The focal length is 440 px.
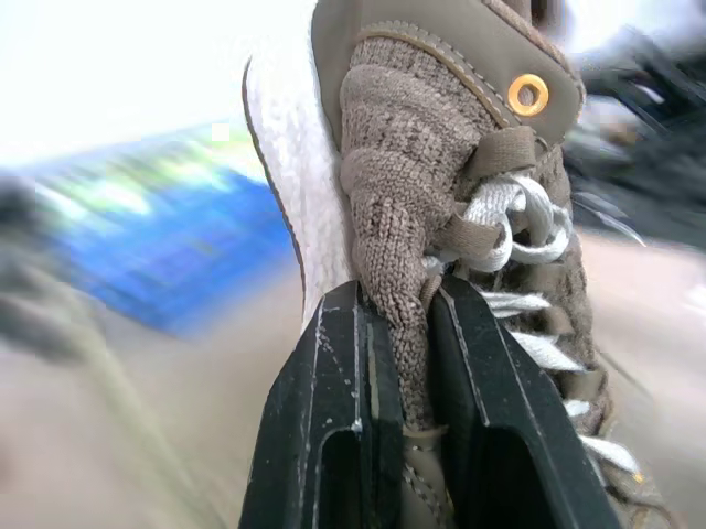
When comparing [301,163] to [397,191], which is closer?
[397,191]

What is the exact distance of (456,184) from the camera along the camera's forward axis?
0.091 m

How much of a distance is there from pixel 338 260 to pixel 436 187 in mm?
28

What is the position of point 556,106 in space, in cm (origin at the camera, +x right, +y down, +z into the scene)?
(4.4, -3.5, 9.5)

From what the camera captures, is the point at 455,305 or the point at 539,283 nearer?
the point at 455,305

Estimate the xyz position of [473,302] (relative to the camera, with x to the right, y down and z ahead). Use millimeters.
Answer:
(20, 7, 75)

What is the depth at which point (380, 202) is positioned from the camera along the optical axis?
0.083 meters

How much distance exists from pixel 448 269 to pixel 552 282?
0.111 ft

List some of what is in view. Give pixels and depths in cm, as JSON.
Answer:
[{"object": "shiny brass-coloured metal eyelet", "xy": [530, 95], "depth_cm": 9.5}, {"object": "raised shoe", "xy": [409, 208], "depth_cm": 8.3}]

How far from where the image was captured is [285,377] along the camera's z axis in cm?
6.5

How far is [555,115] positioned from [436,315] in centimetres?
5.5

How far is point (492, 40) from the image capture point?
0.301ft

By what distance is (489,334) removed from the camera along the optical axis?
0.228 ft

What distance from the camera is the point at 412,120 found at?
0.089 m

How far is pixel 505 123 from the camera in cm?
9.3

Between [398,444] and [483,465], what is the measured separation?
0.47 inches

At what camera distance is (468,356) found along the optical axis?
6.6 cm
